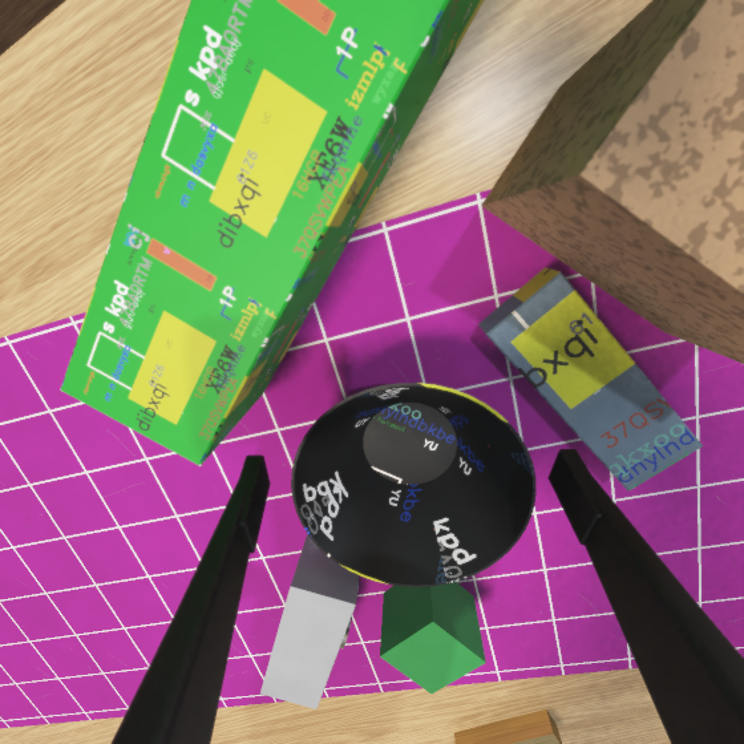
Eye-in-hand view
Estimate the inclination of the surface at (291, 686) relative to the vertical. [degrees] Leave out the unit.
90

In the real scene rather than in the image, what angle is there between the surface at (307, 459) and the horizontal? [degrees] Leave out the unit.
60

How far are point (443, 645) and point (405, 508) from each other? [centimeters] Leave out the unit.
7.2

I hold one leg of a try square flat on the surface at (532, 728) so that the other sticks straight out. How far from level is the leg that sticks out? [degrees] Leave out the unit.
0

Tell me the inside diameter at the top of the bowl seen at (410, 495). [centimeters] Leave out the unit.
10.1

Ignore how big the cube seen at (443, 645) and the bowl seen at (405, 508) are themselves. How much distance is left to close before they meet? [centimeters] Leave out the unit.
2.9

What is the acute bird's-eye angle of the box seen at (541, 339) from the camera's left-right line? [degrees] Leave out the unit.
46

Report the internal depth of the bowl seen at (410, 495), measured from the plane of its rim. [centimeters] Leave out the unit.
4.2

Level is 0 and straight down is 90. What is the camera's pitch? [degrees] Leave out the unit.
69

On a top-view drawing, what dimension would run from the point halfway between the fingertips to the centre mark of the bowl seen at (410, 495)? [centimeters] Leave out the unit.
2.8

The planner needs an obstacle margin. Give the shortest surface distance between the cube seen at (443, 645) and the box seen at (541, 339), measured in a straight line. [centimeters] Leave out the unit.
11.1

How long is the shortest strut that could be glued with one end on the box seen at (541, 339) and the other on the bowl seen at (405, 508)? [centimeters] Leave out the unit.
2.5

